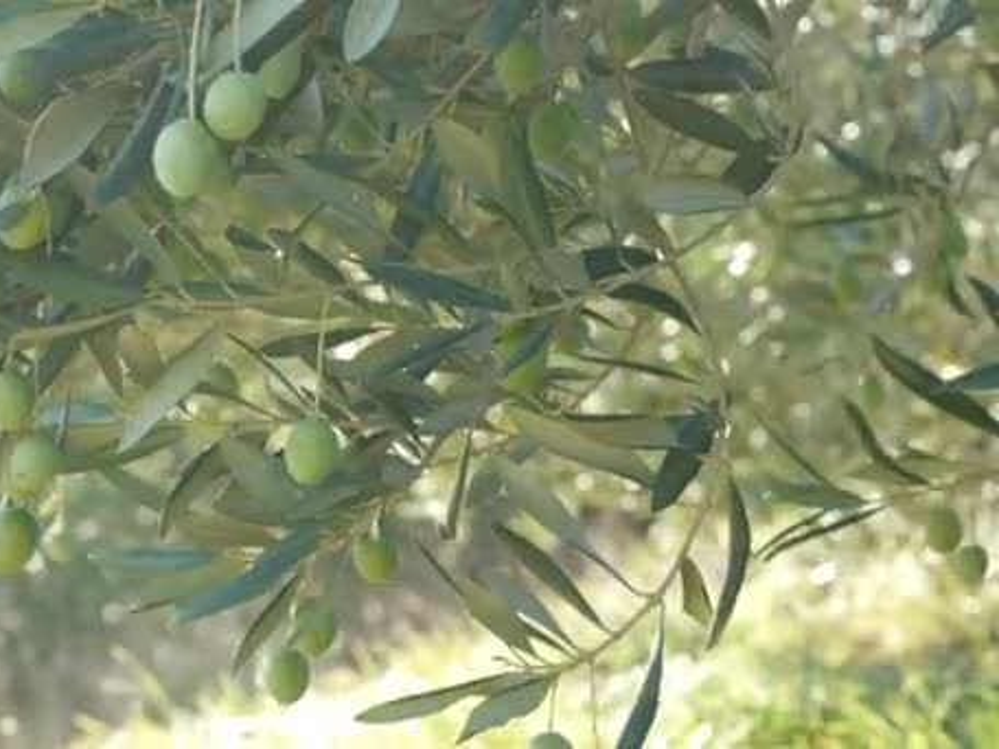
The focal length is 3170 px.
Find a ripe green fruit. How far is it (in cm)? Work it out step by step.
Pixel: (187, 158)
Edges: (182, 119), (191, 196)
Size in the image = sqrt((191 - 182)^2 + (196 - 119)^2) = 78 px
Real size ≈ 2.0 cm
Distance from the camera = focal length * real size / size in the image = 3170 * 2.0 / 78 = 81.3 cm
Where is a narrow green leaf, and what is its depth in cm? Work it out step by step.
Pixel: (439, 699)
Edges: (358, 721), (531, 675)
Size in the image = sqrt((531 - 358)^2 + (721 - 675)^2) = 179 px
Real size ≈ 6.0 cm
Distance from the camera = focal length * real size / size in the image = 3170 * 6.0 / 179 = 106.3 cm
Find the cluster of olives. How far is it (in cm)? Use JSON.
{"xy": [20, 480], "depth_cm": 93.1}
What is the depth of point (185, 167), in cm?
81.1
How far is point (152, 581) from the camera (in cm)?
107.0
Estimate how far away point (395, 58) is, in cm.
97.5
